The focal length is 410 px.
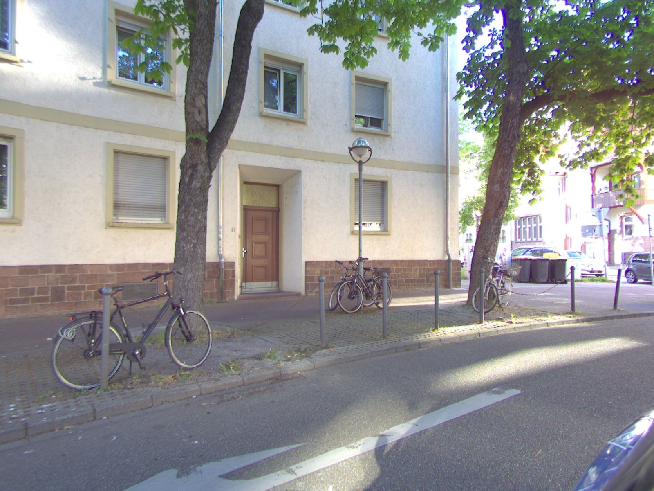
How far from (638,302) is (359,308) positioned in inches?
303

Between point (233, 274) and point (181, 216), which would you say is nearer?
point (181, 216)

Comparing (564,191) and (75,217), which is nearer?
(75,217)

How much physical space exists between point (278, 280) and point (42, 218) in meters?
6.12

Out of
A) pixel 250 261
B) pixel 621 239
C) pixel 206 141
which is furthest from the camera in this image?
pixel 621 239

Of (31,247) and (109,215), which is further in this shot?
(109,215)

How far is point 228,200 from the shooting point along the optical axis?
10240mm

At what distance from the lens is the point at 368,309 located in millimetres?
9166

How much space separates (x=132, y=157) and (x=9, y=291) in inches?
142

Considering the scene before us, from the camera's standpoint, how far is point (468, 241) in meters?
59.8

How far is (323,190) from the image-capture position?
11.8 metres

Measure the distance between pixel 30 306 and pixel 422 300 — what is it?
898 cm

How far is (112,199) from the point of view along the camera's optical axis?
8.55m

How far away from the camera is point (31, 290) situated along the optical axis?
7.49 meters

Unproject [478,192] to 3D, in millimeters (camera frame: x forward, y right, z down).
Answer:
(34530, 12442, -4233)

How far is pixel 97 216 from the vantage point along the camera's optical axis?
8.33m

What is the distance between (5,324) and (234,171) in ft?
19.0

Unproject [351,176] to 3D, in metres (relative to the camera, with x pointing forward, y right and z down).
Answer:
(12.25, 0.73, -1.97)

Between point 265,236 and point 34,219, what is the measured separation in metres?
5.64

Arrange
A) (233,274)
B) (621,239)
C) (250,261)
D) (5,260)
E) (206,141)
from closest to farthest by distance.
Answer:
(206,141) → (5,260) → (233,274) → (250,261) → (621,239)

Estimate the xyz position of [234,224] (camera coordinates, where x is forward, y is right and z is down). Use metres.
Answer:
(10.29, -2.40, -0.51)

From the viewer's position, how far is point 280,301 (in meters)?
10.2

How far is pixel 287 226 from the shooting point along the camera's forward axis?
11.7 metres
